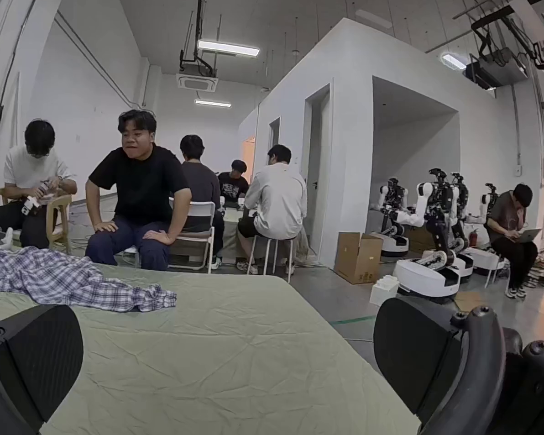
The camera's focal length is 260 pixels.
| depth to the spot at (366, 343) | 1.5 m |
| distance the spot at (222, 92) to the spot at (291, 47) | 3.1 m |
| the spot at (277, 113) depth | 5.1 m |
